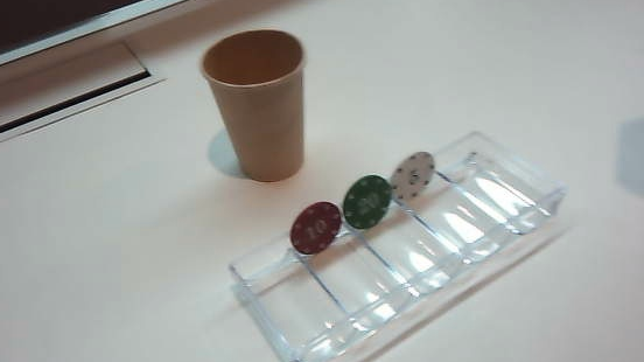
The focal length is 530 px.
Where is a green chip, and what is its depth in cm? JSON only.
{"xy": [366, 202], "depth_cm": 34.6}
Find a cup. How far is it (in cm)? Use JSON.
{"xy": [260, 104], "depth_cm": 34.4}
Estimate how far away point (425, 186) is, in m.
0.372
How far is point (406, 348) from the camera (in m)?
0.294
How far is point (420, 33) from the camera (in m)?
0.532
